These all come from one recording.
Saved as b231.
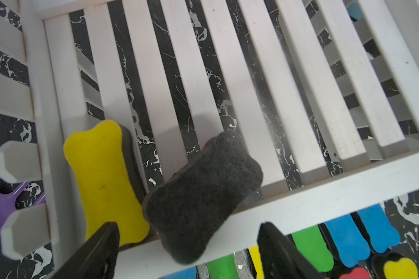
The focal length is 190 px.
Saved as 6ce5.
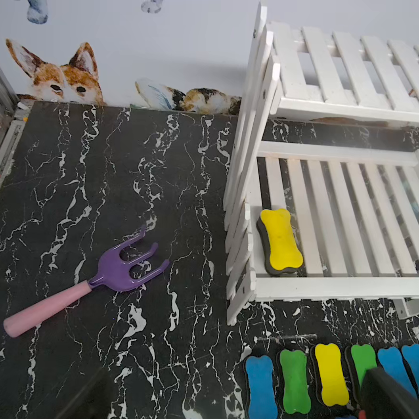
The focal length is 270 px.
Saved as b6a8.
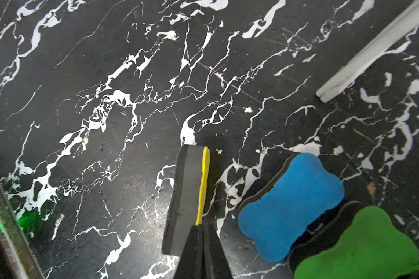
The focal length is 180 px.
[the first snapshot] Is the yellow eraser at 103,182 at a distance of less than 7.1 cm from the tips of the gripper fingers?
Yes.
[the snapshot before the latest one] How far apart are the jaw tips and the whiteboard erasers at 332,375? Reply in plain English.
Distance from the fingertips to the whiteboard erasers at 332,375: 32.4 cm.
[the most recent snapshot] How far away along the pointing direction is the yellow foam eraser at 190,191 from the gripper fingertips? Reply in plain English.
Counting only the direction the gripper points, the yellow foam eraser at 190,191 is ahead of the jaw tips by 4.5 cm.
